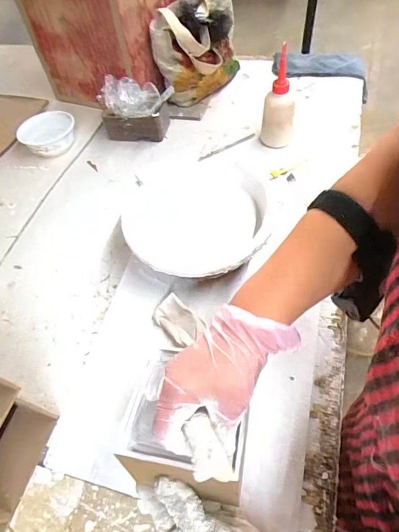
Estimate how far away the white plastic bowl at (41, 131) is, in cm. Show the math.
Edges: (16, 135), (74, 135)
Real size ≈ 12.0 cm
Size in the image = 74 − 16 = 58 px
Focal length ≈ 360 px
Distance = focal length × real size / size in the image = 360 × 12.0 / 58 = 74.5 cm
